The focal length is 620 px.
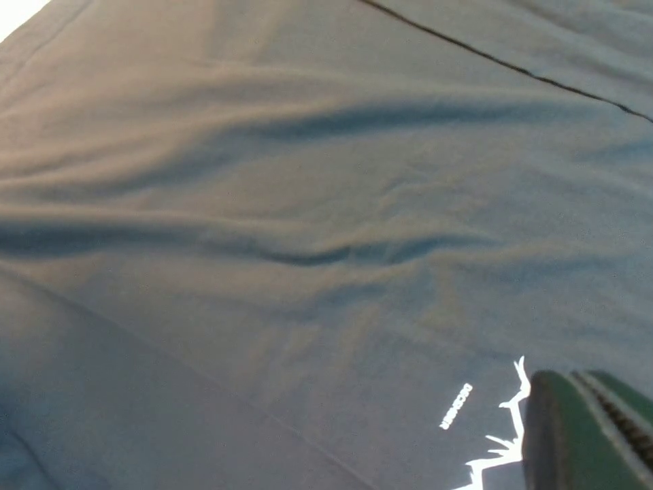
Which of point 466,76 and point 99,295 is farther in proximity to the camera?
point 466,76

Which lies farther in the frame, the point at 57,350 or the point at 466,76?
the point at 466,76

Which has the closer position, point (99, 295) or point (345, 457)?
point (345, 457)

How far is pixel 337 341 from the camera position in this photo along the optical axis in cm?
35.8

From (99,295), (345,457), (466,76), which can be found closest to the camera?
(345,457)

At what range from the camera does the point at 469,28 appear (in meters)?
0.471

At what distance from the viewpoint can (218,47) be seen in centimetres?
47.0

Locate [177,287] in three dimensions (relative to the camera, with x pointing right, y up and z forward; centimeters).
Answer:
(-9.0, -2.6, 37.9)

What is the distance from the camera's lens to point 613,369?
346mm

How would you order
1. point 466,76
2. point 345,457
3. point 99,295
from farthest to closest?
point 466,76 → point 99,295 → point 345,457

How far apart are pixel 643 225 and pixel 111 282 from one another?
33.3 cm

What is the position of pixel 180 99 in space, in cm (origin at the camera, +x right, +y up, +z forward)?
(-10.4, 10.4, 44.8)

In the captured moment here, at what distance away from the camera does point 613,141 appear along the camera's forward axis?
16.35 inches

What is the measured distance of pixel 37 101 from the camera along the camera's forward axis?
0.454m

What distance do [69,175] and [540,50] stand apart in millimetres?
346

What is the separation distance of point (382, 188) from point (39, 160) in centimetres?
23.3

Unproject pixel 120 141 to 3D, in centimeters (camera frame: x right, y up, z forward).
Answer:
(-14.1, 7.1, 43.3)

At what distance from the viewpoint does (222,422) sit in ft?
1.118

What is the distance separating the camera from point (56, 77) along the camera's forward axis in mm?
465

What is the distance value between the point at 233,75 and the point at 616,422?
40.7 centimetres

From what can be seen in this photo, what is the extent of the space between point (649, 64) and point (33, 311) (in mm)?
451

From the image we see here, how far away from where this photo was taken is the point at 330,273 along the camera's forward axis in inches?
14.90

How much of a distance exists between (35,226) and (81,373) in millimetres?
107
